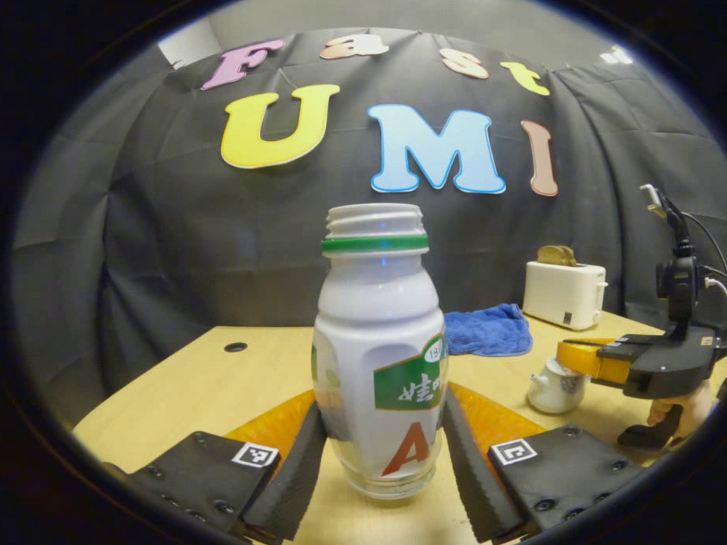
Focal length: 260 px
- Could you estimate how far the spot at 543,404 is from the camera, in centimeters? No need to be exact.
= 21
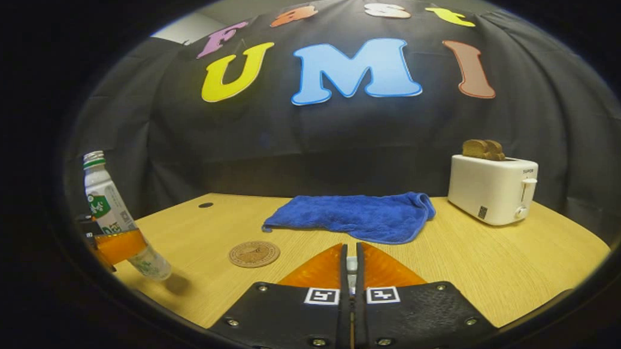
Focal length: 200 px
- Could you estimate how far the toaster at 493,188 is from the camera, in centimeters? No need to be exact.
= 24
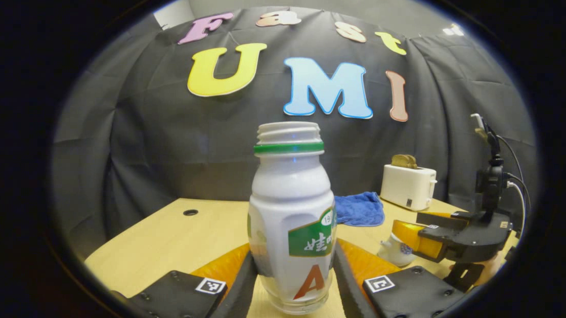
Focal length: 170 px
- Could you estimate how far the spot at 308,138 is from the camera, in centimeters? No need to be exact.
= 9
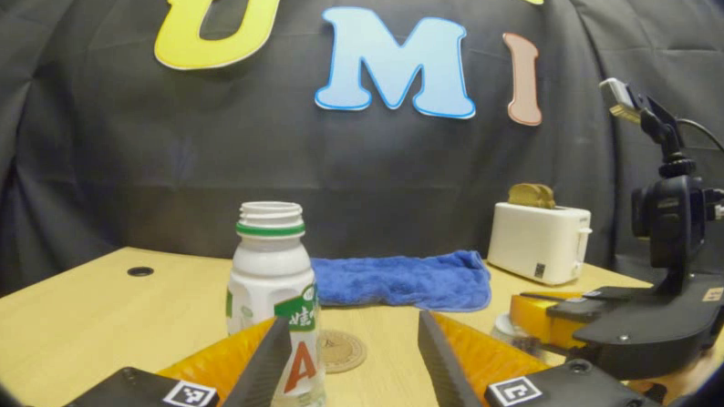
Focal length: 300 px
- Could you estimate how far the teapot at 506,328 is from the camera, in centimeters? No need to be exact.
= 24
